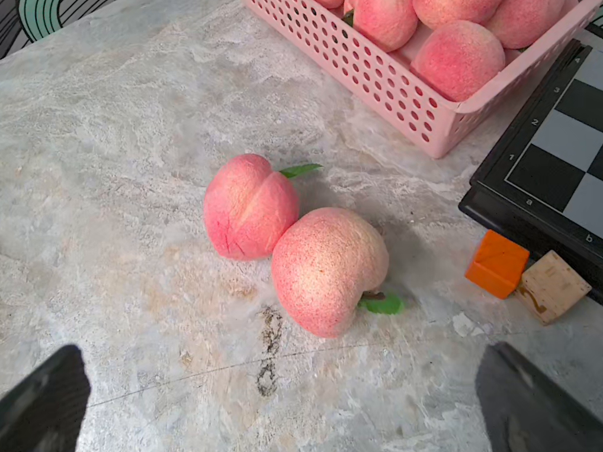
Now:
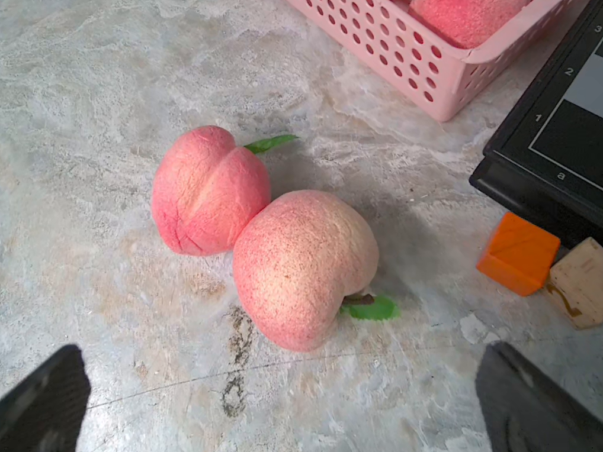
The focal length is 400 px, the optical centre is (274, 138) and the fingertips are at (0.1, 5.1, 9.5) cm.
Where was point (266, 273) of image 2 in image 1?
[304, 269]
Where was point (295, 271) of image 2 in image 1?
[327, 267]
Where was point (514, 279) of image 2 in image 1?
[494, 283]
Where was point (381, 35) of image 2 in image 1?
[387, 87]
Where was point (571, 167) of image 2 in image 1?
[537, 196]
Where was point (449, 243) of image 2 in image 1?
[443, 256]
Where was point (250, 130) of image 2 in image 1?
[276, 160]
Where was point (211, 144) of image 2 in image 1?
[255, 168]
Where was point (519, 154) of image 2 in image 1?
[497, 185]
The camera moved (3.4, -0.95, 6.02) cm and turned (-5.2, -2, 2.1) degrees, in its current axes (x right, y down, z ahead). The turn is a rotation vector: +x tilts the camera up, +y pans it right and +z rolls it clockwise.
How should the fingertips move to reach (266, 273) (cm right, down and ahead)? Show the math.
Same point in image 1: (304, 269)
Lens distortion: small
With the camera's turn undone = (304, 269) rotated by (5.2, 2, -2.1) degrees = (321, 229)
Parallax in x = 321 - 266 = 55 px
Pixels from centre = 321 - 274 = 47 px
Depth = (focal length × move right - pixels from centre × move ahead) / parallax = (400 × 3.4 - 47 × 6.02) / 55 = (1360 - 282.94) / 55 = 1077.06 / 55 = 19.6 cm
Right of the camera ≈ -0.4 cm
Down from the camera ≈ 6.2 cm
From the fingertips = (right, down, depth) - fingertips = (-0.4, 6.2, 19.6) - (0.1, 5.1, 9.5) = (-0.5, 1.1, 10.1) cm
Between the fingers? no
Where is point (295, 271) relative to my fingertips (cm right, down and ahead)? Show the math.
Same point in image 1: (327, 267)
Lens distortion: small
With the camera's turn undone = (327, 267) rotated by (5.2, 2, -2.1) degrees = (344, 226)
Parallax in x = 344 - 295 = 49 px
Pixels from centre = 344 - 274 = 70 px
Depth = (focal length × move right - pixels from centre × move ahead) / parallax = (400 × 3.4 - 70 × 6.02) / 49 = (1360 - 421.4) / 49 = 938.6 / 49 = 19.2 cm
Right of the camera ≈ 1.0 cm
Down from the camera ≈ 6.0 cm
From the fingertips = (right, down, depth) - fingertips = (1.0, 6.0, 19.2) - (0.1, 5.1, 9.5) = (0.9, 0.9, 9.7) cm
Between the fingers? no
